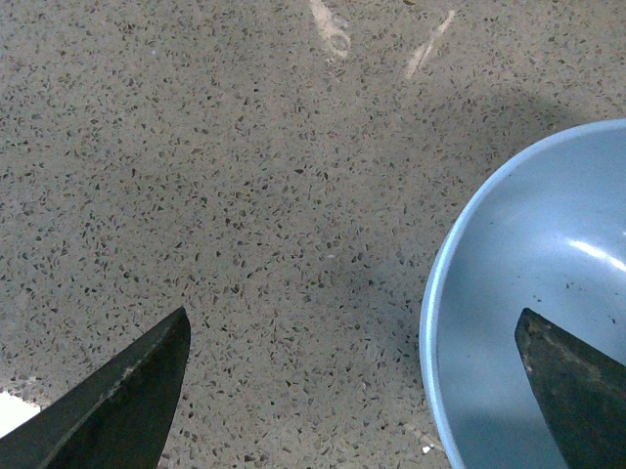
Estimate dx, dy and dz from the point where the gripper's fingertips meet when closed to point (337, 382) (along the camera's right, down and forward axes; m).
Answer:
(0.001, 0.034, 0.049)

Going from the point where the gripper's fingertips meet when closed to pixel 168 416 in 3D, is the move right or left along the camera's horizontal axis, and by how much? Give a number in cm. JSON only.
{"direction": "left", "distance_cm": 4.2}

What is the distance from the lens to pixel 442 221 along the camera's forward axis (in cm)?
16.7

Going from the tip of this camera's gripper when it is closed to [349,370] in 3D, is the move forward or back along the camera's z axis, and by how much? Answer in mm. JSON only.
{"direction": "forward", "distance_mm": 51}

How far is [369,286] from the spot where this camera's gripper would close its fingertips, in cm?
5.9

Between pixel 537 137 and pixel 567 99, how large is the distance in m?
0.026

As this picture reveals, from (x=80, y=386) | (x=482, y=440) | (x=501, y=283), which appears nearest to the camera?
(x=80, y=386)

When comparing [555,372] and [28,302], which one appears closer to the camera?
[555,372]

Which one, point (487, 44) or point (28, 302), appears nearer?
point (28, 302)

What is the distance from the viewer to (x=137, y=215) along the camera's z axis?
162 millimetres

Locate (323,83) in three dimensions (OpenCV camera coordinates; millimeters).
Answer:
(5, -72, 178)

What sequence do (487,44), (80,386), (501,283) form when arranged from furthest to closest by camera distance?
(487,44)
(501,283)
(80,386)

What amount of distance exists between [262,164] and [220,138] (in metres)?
0.022

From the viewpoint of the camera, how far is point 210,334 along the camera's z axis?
15.3 centimetres

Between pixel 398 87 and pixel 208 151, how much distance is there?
91 millimetres

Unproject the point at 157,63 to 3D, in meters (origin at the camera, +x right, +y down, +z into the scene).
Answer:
(-0.071, -0.081, 0.178)

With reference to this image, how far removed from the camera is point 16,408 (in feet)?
0.474

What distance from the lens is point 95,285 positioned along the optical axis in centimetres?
15.5

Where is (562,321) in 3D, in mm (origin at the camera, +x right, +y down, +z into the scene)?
(103, 34, 159)

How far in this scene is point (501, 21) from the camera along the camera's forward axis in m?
0.190

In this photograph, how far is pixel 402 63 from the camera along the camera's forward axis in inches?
7.18

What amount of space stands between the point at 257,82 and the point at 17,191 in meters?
0.113

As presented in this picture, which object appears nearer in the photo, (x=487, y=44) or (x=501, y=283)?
(x=501, y=283)

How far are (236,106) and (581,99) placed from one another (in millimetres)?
161

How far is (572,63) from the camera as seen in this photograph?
186mm

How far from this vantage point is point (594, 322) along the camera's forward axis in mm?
159

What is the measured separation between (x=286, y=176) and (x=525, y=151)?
0.092 meters
